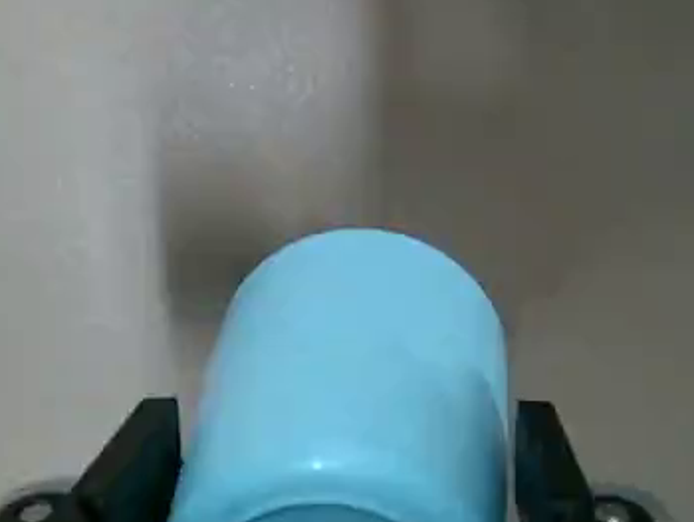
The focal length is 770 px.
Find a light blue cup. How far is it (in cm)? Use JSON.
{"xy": [338, 519], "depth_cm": 11.2}
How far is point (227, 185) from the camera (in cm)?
18.8
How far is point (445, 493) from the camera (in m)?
0.116
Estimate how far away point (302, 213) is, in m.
0.189
